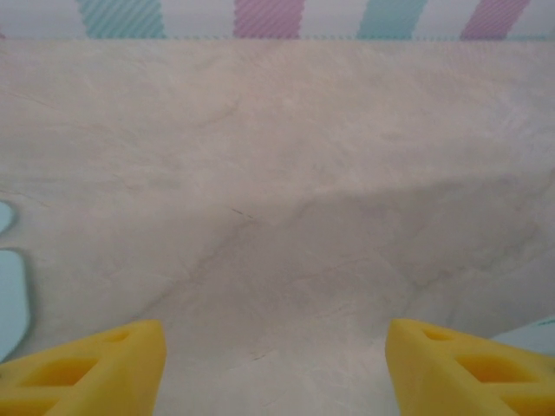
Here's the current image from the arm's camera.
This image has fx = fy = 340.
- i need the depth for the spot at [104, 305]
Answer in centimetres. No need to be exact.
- 23 centimetres
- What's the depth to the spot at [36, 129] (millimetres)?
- 305 millimetres
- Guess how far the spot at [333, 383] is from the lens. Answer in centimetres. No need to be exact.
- 22 centimetres
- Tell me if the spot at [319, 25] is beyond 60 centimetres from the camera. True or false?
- false
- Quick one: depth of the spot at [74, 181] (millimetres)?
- 281 millimetres
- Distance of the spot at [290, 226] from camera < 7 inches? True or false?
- false
